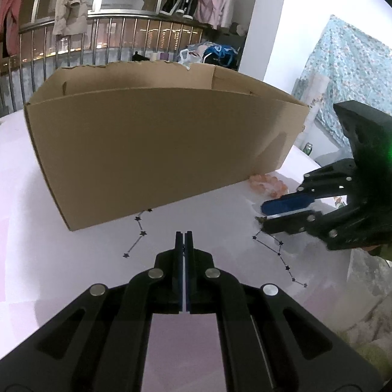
In this image, the depth of the box at 153,145 is roughly 11.8 cm.
In this image, the depth of the spot at 147,197 is roughly 15.5 cm.
In this image, the depth of the spot at 151,203 is roughly 16.4 cm.
